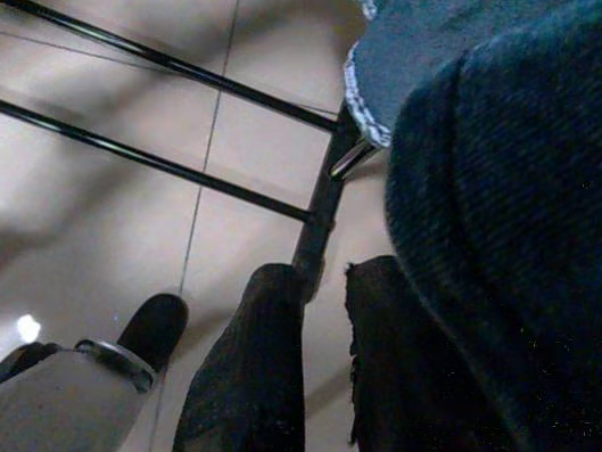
<question>Which one is more in the foreground, the surface at (271, 315) or the surface at (295, 120)?</question>
<answer>The surface at (271, 315).</answer>
<question>What distance is there between the surface at (377, 280) and the surface at (216, 278)?</question>
<answer>About 57.9 cm.</answer>
<question>dist the surface at (32, 140) to the surface at (0, 48)?</question>
<answer>About 13.3 cm.</answer>
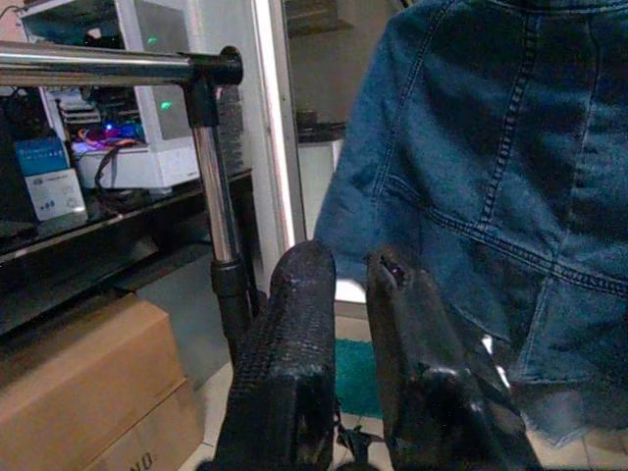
<question>Which one is more in the foreground, the surface at (39, 357) or the surface at (87, 111)?</question>
<answer>The surface at (39, 357).</answer>
<question>What distance is there between the surface at (274, 140) and the surface at (378, 212)?</question>
<answer>About 119.0 cm.</answer>
<question>dist the surface at (53, 353) to the surface at (87, 111)?</question>
<answer>About 65.7 cm.</answer>
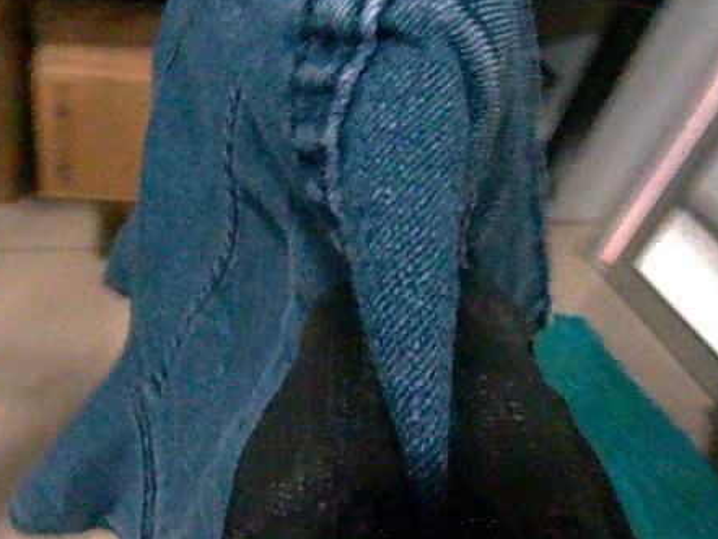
<question>Which one is more in the foreground, the surface at (214, 2) or the surface at (56, 148)?</question>
<answer>The surface at (214, 2).</answer>
<question>What distance is there between the surface at (518, 412) and the surface at (370, 118)?</question>
<answer>About 3.3 cm.</answer>
<question>dist the surface at (56, 148) to the surface at (528, 88)?</question>
<answer>About 89.4 cm.</answer>
